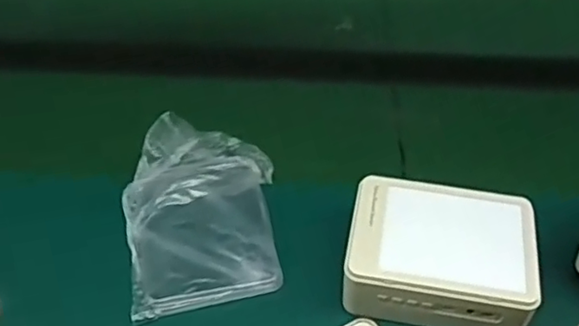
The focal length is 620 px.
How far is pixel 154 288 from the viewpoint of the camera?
19.52 inches

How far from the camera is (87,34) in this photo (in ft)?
2.85

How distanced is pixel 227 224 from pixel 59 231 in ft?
1.35

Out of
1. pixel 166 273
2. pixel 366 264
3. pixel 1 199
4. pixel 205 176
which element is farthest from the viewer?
pixel 1 199

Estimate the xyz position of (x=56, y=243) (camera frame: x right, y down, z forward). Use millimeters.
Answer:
(-315, 109, 859)

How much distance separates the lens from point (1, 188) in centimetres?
82.0

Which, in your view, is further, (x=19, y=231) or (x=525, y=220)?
(x=19, y=231)

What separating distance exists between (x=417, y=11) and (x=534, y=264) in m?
0.44

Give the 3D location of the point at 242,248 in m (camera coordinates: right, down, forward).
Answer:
(-0.040, 0.072, 0.525)

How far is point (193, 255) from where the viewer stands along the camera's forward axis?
0.52 metres

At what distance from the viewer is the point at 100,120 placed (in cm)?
89.5

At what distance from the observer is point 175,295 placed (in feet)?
1.60

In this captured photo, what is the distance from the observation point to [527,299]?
0.43 m

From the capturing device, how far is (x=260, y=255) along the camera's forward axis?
0.52 meters

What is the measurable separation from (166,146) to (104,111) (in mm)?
375

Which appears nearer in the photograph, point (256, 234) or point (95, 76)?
point (256, 234)

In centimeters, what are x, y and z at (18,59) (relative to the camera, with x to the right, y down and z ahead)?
(-36.3, -13.9, 85.6)

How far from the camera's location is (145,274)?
0.51m

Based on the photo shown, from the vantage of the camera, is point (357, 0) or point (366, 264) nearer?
point (366, 264)

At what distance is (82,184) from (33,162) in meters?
0.07

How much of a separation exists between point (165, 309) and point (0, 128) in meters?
0.46

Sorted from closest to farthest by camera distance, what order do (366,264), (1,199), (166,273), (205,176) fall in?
(366,264) → (166,273) → (205,176) → (1,199)

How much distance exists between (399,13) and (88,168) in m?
0.48
